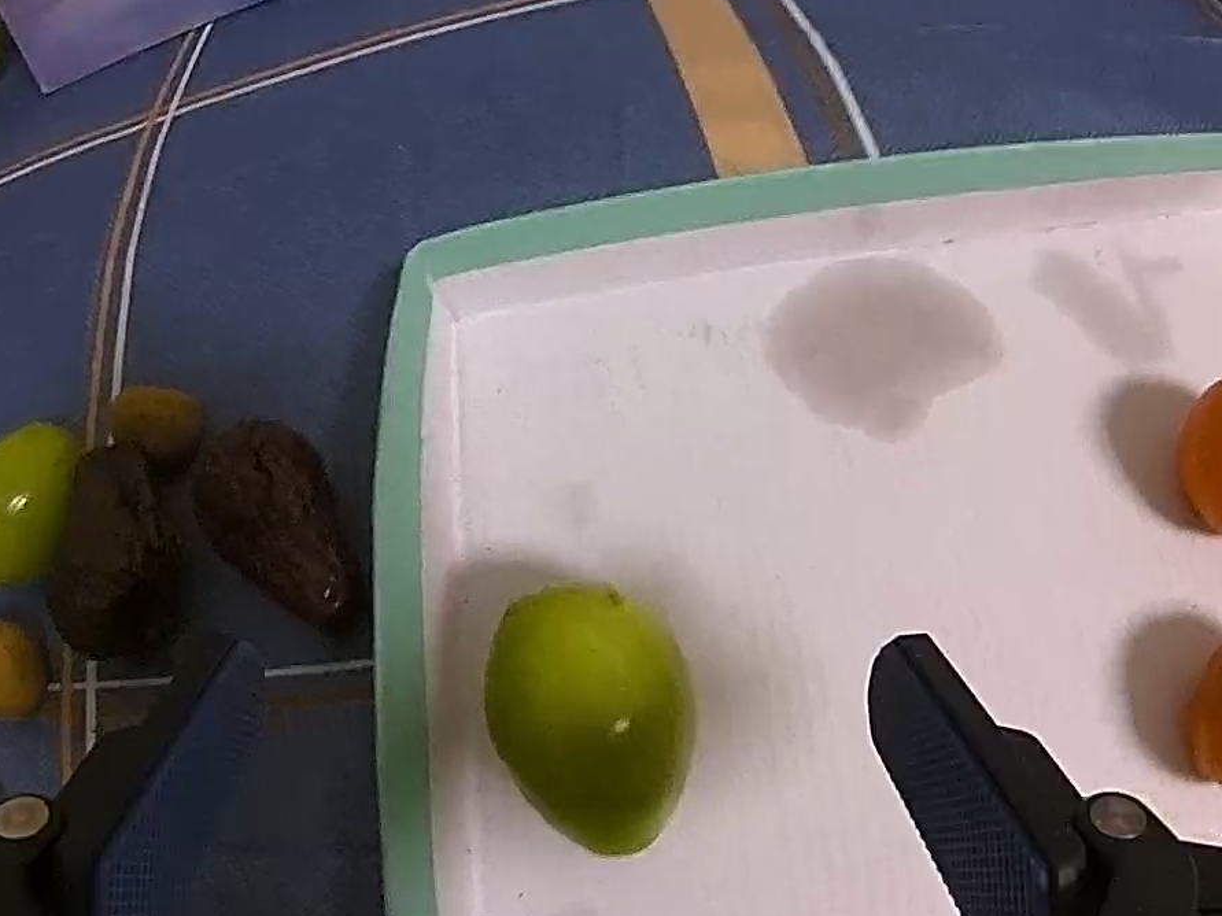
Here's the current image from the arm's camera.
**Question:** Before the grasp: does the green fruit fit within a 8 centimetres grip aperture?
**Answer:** yes

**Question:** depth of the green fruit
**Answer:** 13.8 centimetres

